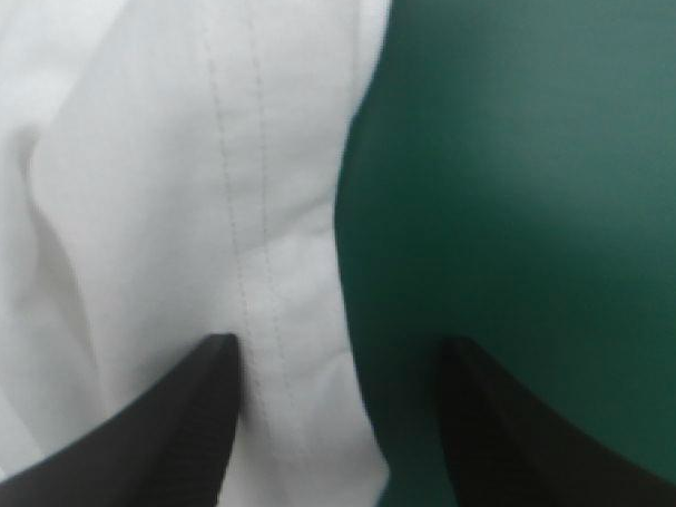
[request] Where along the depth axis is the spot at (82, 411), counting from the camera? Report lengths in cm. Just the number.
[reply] 13.4
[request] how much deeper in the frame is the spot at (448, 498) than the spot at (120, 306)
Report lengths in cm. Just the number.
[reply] 2.2
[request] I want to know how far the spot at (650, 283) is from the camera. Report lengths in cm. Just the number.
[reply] 10.9
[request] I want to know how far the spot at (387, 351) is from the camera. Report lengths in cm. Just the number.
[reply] 12.2
